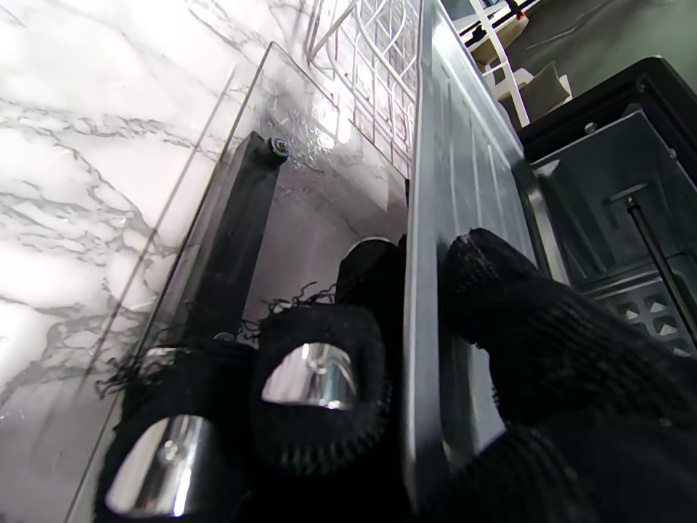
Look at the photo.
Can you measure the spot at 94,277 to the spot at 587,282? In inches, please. 14.2 in
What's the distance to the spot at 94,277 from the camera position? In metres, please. 0.137 m
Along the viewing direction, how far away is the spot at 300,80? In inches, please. 11.5 in
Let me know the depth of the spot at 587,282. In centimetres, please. 34.0 cm
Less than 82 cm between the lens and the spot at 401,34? Yes
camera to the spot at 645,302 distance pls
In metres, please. 0.309 m
